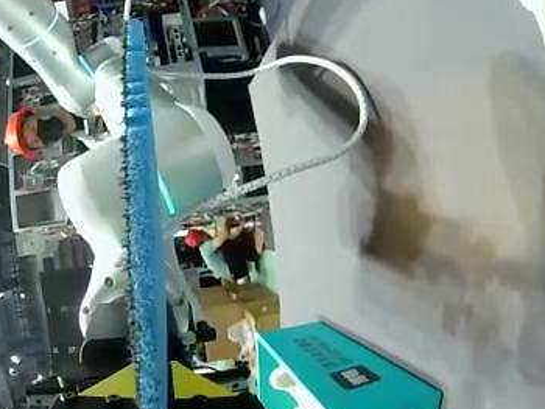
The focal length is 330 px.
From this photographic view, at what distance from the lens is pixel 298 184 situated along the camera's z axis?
721 millimetres

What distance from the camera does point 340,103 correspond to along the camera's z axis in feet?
1.667

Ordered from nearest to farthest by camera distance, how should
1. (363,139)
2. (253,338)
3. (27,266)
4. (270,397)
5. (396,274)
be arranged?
(396,274), (363,139), (270,397), (253,338), (27,266)

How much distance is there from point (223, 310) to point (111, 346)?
118.88 inches

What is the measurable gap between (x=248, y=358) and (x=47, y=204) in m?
2.192

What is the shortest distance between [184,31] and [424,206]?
2521mm

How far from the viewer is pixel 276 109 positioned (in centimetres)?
77.8

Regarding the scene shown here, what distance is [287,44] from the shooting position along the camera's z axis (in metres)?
0.637

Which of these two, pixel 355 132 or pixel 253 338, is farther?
pixel 253 338

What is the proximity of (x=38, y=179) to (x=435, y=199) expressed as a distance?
237.7 cm

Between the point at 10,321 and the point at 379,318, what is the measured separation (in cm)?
669.4

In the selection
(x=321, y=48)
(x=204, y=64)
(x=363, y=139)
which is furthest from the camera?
(x=204, y=64)

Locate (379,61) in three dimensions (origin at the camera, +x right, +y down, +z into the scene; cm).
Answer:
(15.1, -18.6, 39.2)

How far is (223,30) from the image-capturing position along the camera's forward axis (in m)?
2.416

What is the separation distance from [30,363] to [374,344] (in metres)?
7.084

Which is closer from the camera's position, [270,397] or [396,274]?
[396,274]

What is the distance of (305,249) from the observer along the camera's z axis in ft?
2.348

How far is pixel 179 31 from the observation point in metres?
2.318

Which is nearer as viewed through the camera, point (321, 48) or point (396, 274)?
point (396, 274)

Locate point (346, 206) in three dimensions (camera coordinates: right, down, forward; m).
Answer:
(0.123, 0.000, 0.537)

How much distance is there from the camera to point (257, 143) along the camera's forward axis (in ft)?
7.938

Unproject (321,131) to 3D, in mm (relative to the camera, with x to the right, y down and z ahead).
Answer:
(94, -132, 588)

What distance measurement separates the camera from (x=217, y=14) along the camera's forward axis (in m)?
2.381
